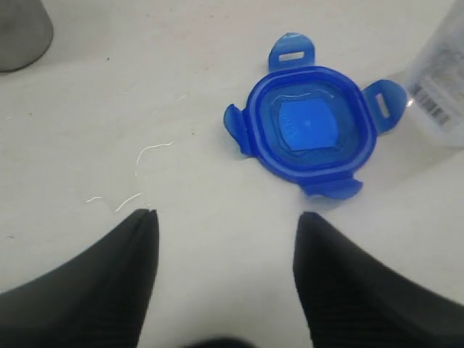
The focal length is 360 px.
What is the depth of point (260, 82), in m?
0.249
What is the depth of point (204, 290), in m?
0.204
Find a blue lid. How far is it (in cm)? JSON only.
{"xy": [308, 122], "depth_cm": 24.1}
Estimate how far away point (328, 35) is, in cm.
27.1
